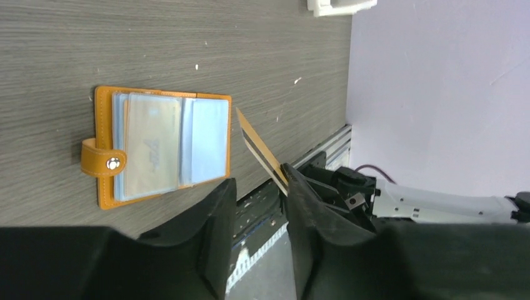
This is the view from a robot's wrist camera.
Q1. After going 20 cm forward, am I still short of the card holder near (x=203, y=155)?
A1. no

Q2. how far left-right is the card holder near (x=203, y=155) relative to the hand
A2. left 66 mm

